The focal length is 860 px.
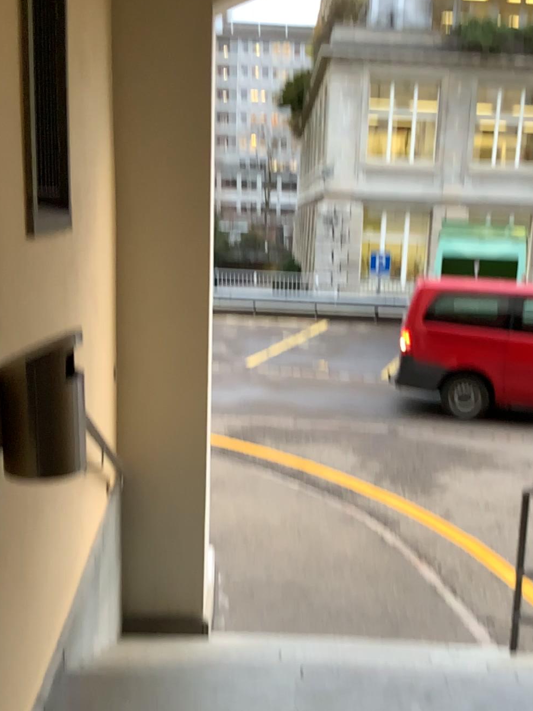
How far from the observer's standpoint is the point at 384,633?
4.43 m

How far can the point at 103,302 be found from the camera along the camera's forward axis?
143 inches

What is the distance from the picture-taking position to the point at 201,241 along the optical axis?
432 centimetres

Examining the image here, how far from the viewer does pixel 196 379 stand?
176 inches

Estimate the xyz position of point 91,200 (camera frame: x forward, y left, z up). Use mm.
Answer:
(3306, 659, 580)

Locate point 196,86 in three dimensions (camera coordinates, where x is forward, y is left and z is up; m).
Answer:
(4.18, 0.33, 1.28)

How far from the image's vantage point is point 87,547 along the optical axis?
118 inches

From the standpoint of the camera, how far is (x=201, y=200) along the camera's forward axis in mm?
4291

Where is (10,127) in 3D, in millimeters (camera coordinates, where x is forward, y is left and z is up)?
(2074, 600, 533)

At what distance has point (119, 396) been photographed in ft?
14.7

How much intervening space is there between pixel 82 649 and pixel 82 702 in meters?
0.37

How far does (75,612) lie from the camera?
284 cm

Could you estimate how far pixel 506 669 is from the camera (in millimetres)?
2665
